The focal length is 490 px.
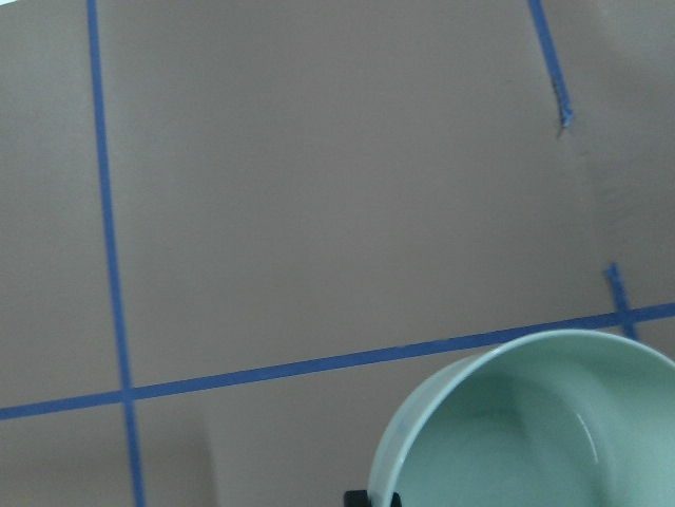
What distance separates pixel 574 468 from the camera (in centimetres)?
21.1

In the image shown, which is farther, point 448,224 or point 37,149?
point 37,149

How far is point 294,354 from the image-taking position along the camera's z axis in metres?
0.40

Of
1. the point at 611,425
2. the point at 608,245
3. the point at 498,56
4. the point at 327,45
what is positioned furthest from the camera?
the point at 327,45

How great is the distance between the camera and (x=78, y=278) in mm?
445

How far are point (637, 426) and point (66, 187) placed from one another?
477 mm

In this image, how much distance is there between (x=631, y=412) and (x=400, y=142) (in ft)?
0.90

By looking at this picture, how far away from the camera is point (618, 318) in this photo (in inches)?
14.31

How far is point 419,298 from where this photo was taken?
0.39 meters

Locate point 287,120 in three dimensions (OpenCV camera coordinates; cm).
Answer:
(-4.4, -11.9, 43.1)

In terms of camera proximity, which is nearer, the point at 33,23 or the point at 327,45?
the point at 327,45

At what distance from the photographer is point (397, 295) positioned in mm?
395

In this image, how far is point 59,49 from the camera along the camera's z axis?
19.01 inches

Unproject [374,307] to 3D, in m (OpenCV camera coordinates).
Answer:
(0.030, 0.042, 0.397)

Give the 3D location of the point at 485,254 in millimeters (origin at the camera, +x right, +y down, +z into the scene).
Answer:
(116, -2, 387)

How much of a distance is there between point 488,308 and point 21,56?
20.04 inches

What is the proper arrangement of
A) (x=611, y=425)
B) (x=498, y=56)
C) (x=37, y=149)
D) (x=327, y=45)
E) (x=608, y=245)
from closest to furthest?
(x=611, y=425)
(x=608, y=245)
(x=498, y=56)
(x=327, y=45)
(x=37, y=149)

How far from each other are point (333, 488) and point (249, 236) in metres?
0.21

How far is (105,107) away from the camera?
0.46 metres

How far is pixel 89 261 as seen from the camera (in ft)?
1.46

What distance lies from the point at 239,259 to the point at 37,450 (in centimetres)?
24.7

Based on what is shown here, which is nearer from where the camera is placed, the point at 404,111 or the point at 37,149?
the point at 404,111

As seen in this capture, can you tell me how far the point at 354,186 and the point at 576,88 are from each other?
0.634ft
